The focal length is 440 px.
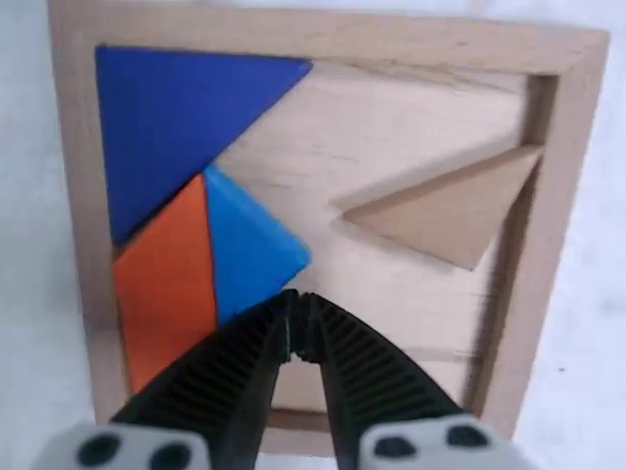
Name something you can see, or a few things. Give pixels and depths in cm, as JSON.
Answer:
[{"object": "dark blue triangle", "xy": [174, 117], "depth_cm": 10.9}, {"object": "wood-coloured triangle", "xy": [449, 210], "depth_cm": 11.3}, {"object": "light blue triangle", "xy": [249, 244], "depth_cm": 11.8}, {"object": "square wooden tray", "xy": [322, 38], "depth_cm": 10.3}]

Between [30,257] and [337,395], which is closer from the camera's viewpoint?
[337,395]

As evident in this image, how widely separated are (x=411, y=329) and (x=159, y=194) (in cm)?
8.0

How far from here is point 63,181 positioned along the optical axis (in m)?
0.11

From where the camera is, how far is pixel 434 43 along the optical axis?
0.10 metres

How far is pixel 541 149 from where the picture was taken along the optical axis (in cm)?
10.8

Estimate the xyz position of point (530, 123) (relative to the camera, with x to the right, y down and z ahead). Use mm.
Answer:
(54, -27, 109)

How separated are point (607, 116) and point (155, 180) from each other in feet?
0.37

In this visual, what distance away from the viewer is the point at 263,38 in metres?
0.10

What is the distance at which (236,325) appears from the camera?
11.1cm

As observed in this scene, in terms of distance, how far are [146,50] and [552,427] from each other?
0.506ft

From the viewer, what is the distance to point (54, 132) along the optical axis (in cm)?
10.9

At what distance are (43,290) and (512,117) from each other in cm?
13.1

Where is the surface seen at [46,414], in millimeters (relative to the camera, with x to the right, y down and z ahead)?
(-82, 55, 139)

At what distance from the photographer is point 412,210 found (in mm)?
114

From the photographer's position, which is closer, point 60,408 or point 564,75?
point 564,75

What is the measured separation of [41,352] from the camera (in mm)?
131
